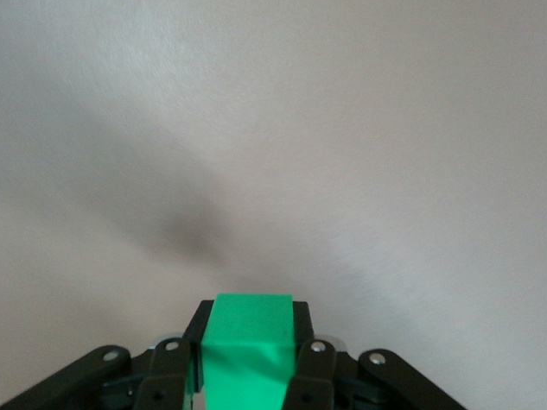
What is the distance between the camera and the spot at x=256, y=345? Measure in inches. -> 5 inches, roughly.
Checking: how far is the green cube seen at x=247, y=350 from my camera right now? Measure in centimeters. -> 12 centimeters, roughly.
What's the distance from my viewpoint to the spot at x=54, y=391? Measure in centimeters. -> Depth: 9 centimeters.
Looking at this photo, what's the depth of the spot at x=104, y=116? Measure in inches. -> 8 inches.
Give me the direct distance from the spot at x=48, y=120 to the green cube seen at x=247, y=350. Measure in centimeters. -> Around 19 centimeters.
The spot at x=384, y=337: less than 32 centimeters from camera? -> Yes
